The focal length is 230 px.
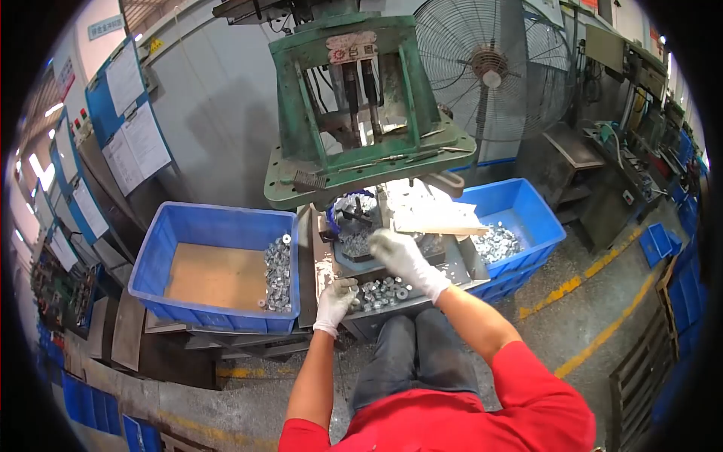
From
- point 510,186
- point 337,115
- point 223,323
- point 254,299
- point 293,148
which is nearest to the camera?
point 293,148

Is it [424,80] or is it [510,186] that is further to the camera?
[510,186]

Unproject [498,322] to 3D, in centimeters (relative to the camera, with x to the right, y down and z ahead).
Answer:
(24.3, 16.7, 34.0)

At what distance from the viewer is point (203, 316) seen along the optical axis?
53.6cm

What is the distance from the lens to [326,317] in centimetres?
46.3

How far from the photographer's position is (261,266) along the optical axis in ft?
2.58

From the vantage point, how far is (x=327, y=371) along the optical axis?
0.41 metres

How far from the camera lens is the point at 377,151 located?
1.195ft

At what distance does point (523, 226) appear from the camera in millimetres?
930

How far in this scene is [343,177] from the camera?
0.35m

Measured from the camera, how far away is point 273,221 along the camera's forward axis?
0.74m

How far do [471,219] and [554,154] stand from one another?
912mm

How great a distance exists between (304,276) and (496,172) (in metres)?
1.73

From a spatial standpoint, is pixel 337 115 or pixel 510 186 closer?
pixel 337 115

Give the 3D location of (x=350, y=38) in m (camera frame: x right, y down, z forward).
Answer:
(-0.018, -0.270, 0.244)

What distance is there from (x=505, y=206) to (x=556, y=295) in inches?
29.38

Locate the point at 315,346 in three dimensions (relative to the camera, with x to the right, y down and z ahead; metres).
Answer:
(-0.097, 0.239, 0.426)

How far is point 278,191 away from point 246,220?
1.406ft

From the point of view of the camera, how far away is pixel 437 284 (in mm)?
416

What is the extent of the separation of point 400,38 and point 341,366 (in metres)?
1.32

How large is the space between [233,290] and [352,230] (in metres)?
0.48

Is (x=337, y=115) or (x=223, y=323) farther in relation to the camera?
(x=223, y=323)

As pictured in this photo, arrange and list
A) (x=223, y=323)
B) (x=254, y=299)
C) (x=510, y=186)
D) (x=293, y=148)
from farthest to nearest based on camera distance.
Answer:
1. (x=510, y=186)
2. (x=254, y=299)
3. (x=223, y=323)
4. (x=293, y=148)
